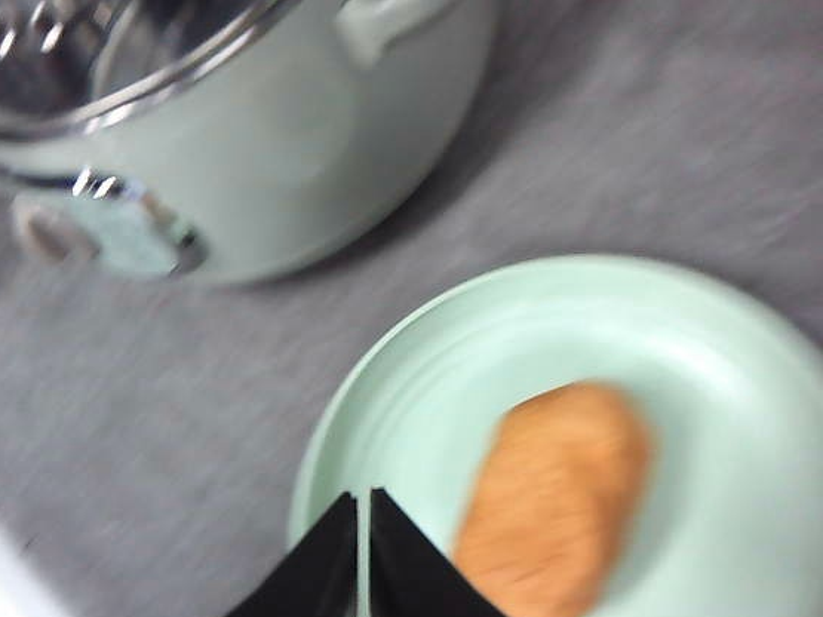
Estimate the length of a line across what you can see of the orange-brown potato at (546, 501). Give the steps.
True span ≈ 4.7 cm
Opposite edges: (480, 476), (625, 531)
Span in the image = √((625 - 480)² + (531 - 476)²) = 155 px
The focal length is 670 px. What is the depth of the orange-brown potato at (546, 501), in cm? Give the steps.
Depth = focal length · true span / span in the image = 670 · 4.7 / 155 = 20.3 cm
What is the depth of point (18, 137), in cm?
24.2
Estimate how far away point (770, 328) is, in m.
0.231
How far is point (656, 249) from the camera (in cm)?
28.2
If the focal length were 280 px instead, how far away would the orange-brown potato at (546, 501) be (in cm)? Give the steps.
Depth = focal length · true span / span in the image = 280 · 4.7 / 155 = 8.5 cm
